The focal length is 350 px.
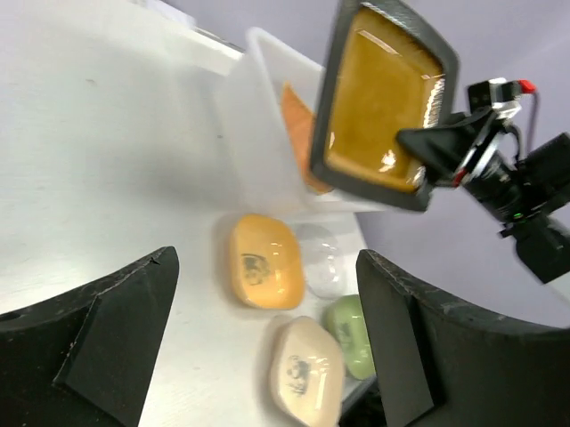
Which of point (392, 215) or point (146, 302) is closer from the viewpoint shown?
point (146, 302)

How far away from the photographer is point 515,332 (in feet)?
0.19

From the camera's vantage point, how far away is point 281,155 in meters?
0.49

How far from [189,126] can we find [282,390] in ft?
1.35

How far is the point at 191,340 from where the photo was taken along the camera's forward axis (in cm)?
41.5

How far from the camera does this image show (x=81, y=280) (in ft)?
1.14

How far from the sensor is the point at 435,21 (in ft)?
2.60

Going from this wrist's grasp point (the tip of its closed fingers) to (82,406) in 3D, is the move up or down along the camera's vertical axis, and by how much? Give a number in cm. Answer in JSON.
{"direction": "down", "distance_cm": 2.8}

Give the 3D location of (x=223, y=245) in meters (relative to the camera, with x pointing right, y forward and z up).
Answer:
(-0.079, 0.504, -0.042)

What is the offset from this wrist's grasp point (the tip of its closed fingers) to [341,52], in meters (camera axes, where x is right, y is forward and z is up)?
(0.061, 0.156, 0.162)

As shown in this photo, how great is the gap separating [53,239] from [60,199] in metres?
0.04

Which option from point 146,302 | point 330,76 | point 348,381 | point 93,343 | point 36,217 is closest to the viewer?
point 93,343

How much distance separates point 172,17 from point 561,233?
0.67m

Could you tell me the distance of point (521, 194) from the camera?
1.381 ft

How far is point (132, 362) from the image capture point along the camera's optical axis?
10.7 cm

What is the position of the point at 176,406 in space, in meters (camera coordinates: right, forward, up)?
(-0.110, 0.375, -0.205)

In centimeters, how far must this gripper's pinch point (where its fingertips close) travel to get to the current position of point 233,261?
35.3

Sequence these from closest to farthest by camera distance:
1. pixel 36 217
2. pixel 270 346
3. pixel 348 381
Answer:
pixel 36 217, pixel 270 346, pixel 348 381

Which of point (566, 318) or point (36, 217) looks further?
point (566, 318)

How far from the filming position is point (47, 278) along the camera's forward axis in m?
0.33

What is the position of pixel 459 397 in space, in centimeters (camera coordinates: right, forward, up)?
(3.5, 6.6, -3.5)

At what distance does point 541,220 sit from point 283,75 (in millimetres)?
471

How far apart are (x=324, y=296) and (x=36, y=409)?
0.60 metres

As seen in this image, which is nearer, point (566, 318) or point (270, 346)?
point (270, 346)

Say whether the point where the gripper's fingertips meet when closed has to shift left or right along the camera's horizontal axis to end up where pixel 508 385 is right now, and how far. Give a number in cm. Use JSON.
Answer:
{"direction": "right", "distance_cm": 4.2}

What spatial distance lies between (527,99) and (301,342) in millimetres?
657

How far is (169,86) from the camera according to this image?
1.752ft
